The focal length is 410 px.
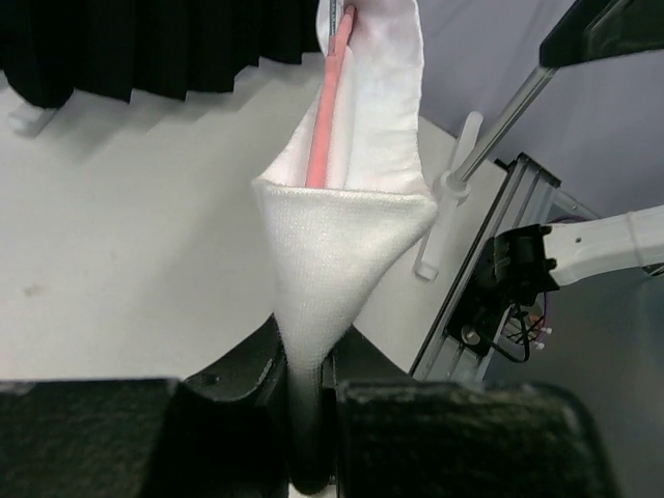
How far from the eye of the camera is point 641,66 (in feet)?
1.882

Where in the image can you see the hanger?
[327, 114]

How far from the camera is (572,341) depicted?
2.066 ft

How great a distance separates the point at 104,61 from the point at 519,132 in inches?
26.41

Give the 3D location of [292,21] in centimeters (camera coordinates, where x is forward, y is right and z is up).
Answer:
(58.5, -5.5, 33.6)

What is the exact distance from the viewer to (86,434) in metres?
0.031

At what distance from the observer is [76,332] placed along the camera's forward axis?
1.535 ft

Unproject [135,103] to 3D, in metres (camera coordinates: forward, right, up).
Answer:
(0.622, -0.299, 0.231)

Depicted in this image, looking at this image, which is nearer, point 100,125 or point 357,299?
point 357,299

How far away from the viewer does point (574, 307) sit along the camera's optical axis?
65.8 centimetres

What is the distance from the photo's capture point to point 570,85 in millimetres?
643

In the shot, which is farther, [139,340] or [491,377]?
[491,377]

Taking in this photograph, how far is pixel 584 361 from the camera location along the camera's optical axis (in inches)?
24.40

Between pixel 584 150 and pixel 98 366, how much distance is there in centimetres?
80.5

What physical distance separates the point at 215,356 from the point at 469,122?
1.961 ft

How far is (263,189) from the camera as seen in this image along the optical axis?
91mm

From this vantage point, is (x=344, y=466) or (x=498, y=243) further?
(x=498, y=243)

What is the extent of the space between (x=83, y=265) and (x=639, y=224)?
640mm
